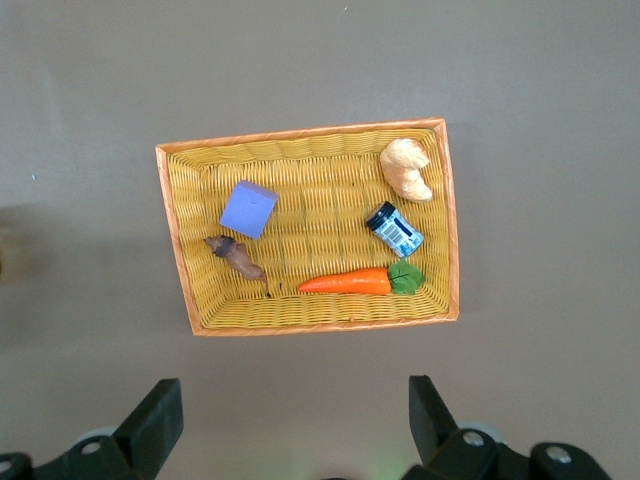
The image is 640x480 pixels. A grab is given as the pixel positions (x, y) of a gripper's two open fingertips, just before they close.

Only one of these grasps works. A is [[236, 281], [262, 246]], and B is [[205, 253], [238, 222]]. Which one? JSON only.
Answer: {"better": "A", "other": "blocked"}

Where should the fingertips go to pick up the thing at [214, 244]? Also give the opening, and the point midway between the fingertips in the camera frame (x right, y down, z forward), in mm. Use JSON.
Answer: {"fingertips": [[230, 269], [254, 248]], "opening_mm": 49, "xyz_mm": [-119, 26, 577]}

